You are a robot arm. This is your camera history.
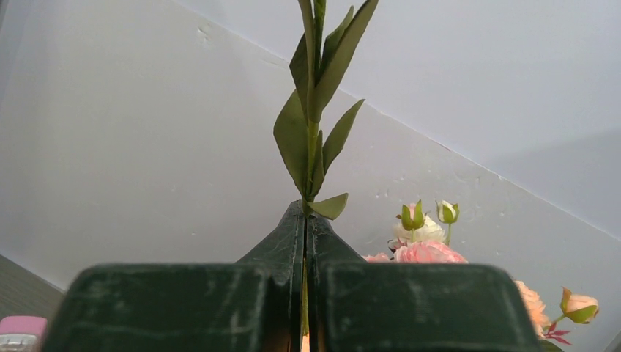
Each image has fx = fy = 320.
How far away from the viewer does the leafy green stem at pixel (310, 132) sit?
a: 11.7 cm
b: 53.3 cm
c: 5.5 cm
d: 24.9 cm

a: 11.7 cm

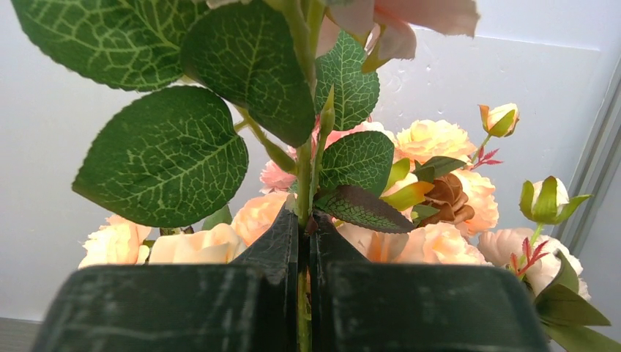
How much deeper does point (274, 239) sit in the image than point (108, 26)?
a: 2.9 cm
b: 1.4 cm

a: 2.9 cm

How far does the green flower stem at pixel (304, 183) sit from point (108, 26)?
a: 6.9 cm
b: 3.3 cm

a: 6.9 cm

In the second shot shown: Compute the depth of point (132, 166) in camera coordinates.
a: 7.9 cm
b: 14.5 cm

a: 7.9 cm

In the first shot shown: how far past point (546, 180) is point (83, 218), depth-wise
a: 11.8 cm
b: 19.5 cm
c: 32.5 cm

a: 11.8 cm

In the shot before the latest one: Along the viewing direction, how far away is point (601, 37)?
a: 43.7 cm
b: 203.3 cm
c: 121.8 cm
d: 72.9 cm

a: 43.7 cm

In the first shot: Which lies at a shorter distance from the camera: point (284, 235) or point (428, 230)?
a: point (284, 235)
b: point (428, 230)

a: point (284, 235)

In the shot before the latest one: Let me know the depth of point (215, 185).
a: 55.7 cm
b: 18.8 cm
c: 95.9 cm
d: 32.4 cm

a: 55.7 cm

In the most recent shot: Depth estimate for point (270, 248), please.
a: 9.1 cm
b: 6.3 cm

a: 9.1 cm

